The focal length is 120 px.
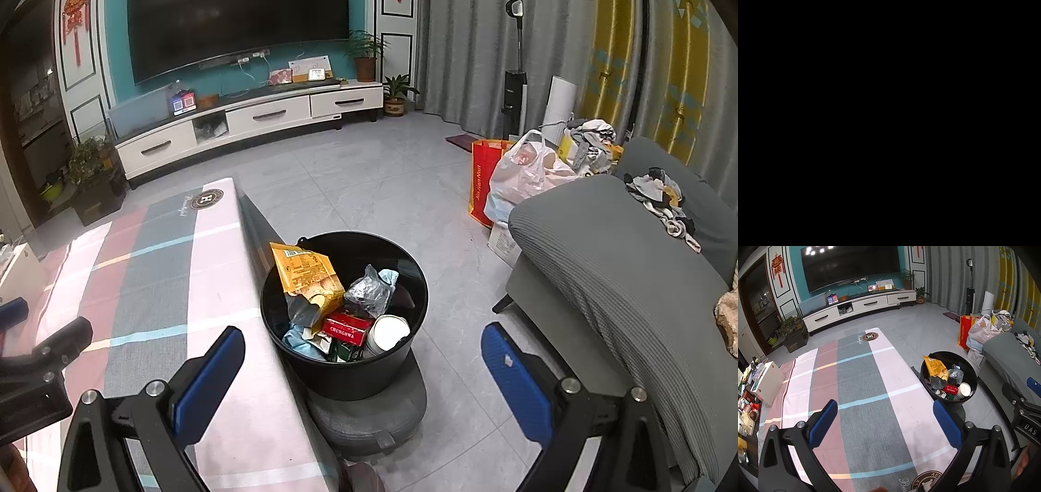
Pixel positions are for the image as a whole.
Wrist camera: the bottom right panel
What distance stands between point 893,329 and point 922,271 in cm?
176.3

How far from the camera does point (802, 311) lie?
137.4 centimetres

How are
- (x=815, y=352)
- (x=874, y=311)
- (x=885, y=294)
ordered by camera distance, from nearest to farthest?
1. (x=815, y=352)
2. (x=885, y=294)
3. (x=874, y=311)

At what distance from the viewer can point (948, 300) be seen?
1.801 m

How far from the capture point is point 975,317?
922 millimetres

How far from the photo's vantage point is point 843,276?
1405mm

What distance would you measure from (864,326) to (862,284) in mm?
890

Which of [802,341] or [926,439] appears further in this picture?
[802,341]

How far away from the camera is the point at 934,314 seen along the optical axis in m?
1.751

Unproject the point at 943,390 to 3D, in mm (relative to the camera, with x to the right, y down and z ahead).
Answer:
(200, 76, 355)

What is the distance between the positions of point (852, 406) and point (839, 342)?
37.9 centimetres

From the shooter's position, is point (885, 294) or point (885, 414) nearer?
point (885, 414)

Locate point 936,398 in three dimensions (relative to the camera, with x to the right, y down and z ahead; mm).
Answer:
(151, 91, 313)

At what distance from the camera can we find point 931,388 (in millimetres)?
372

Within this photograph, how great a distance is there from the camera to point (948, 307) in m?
1.877

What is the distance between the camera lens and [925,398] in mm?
315

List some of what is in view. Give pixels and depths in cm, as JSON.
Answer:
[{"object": "cloth-covered counter", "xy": [859, 382], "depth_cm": 37.8}]

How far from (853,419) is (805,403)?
20.4 cm
